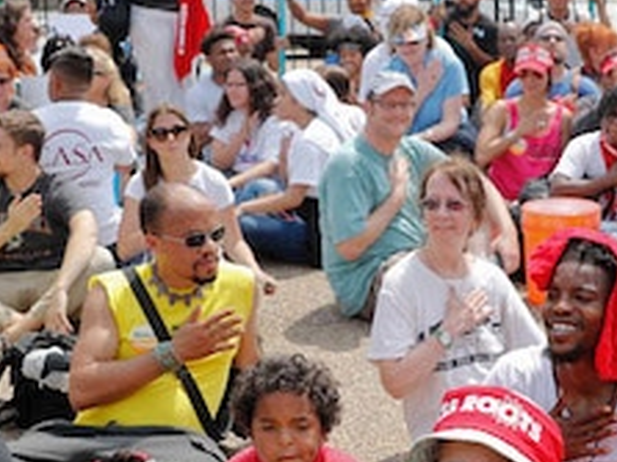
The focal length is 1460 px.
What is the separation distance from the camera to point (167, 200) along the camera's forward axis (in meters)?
5.20

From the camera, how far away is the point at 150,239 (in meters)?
5.28

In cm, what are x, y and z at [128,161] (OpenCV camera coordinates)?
(-96, -37, 792)

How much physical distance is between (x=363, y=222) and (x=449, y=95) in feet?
8.49

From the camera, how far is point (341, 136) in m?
9.20

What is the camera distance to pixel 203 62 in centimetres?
1051

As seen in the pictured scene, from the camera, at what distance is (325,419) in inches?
163

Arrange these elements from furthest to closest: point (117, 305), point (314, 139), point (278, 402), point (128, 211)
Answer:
point (314, 139)
point (128, 211)
point (117, 305)
point (278, 402)

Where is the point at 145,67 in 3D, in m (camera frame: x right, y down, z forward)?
(-1.24, -1.25, 11.23)

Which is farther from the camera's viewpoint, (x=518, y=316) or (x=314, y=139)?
(x=314, y=139)

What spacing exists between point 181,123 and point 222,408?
2.08 meters

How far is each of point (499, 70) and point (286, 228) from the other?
2460 millimetres

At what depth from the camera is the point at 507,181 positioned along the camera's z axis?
30.0 ft

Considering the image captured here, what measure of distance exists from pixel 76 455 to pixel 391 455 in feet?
5.50

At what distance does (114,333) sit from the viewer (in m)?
5.27

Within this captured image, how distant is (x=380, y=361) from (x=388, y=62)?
4.78 m

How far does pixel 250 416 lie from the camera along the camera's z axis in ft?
13.6

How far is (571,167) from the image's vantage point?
8232 millimetres

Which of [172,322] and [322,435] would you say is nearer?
[322,435]

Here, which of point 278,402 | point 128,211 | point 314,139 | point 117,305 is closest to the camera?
point 278,402

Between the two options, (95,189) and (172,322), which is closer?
(172,322)

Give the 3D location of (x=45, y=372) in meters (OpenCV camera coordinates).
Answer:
(-1.08, 0.58, 6.11)

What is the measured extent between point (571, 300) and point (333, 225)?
338cm
